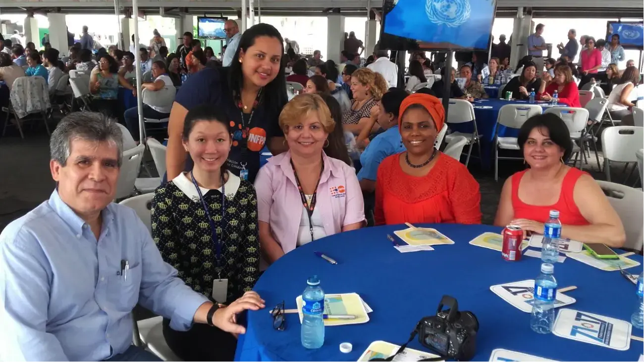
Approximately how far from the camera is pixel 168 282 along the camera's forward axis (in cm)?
176

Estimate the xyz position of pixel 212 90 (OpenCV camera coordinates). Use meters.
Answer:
(-0.55, -0.46, 2.48)

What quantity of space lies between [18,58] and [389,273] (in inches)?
516

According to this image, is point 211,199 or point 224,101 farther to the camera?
point 224,101

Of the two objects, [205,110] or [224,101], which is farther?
[224,101]

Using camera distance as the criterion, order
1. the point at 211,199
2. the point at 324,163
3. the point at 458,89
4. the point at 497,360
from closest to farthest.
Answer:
the point at 497,360 < the point at 211,199 < the point at 324,163 < the point at 458,89

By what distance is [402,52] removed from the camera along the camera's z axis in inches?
230

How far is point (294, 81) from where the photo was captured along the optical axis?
340 inches

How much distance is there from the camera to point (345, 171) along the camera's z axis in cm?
245

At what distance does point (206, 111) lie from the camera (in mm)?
2102

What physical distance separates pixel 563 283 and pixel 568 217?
2.44ft

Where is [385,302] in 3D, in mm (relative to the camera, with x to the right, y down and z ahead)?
(196, 377, 1514)

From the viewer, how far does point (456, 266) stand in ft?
5.92

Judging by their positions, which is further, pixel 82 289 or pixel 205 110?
pixel 205 110

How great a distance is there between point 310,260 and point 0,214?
4.06 m

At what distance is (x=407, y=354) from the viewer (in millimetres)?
1233

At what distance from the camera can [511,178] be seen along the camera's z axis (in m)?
2.54

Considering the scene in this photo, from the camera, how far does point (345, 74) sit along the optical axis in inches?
320

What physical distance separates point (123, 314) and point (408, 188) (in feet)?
4.98

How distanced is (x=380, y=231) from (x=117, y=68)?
23.5ft

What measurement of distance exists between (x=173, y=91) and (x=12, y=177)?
2.36m

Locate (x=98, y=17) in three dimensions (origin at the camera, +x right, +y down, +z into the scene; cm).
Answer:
(-1002, -735, 2194)

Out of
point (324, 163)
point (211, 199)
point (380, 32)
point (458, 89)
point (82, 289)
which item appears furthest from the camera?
point (458, 89)
